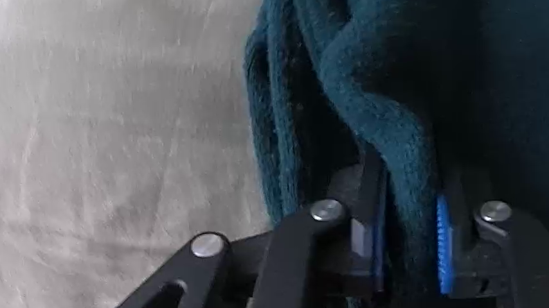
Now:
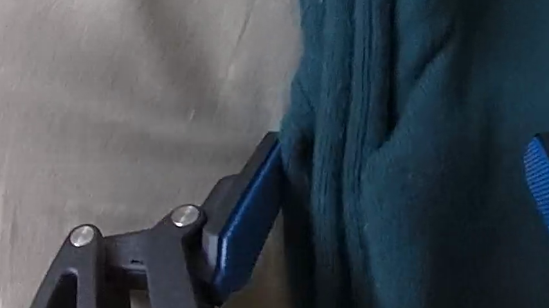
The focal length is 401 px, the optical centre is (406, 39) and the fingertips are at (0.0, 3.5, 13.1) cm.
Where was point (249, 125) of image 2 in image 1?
[228, 43]
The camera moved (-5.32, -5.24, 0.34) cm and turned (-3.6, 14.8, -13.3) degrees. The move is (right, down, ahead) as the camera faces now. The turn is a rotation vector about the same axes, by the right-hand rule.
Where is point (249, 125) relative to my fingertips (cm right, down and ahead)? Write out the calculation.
In image 1: (228, 43)
Lens distortion: large, but it has little effect on this depth
Without the rotation = (228, 43) rotated by (3.6, -14.8, 13.3) degrees = (92, -45)
Disparity in y = -45 - 125 = -170 px
Pixels from centre = -45 - 39 = -84 px
Depth = (focal length * move down - pixels from centre * move ahead) / disparity = (401 * (-5.24) - (-84) * 0.34) / (-170) = (-2101.24 - (-28.56)) / (-170) = -2072.68 / (-170) = 12.2 cm
Right of the camera: about -5.2 cm
Down from the camera: about 2.8 cm
From the fingertips = (right, down, depth) - fingertips = (-5.2, 2.8, 12.2) - (0.0, 3.5, 13.1) = (-5.2, -0.7, -0.9) cm
Would closing now pinch that exact spot? no
